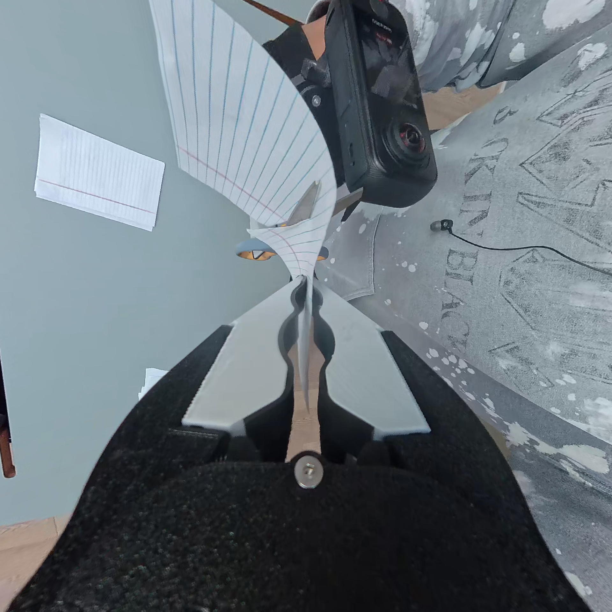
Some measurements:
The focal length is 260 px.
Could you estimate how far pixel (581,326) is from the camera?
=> ~20.5 centimetres
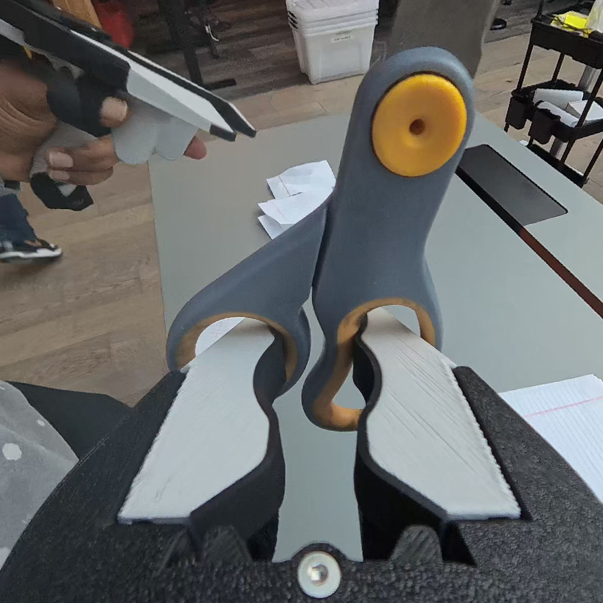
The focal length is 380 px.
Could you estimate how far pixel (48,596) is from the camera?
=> ~5.2 centimetres
